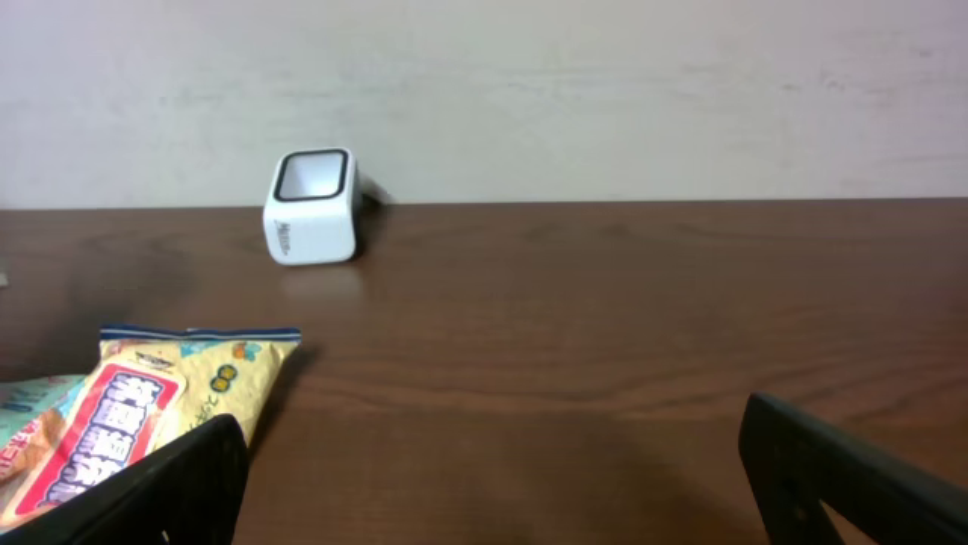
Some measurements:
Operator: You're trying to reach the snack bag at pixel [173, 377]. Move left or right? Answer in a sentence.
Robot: Relative to the end effector, the snack bag at pixel [173, 377] falls on the left.
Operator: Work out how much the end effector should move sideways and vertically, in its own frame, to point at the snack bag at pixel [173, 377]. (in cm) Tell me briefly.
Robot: Move 19.6 cm left and 12.0 cm down.
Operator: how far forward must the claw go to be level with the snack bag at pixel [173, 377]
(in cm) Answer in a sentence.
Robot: Measured along the approach axis, the fingertips are short of the snack bag at pixel [173, 377] by 18.0 cm.
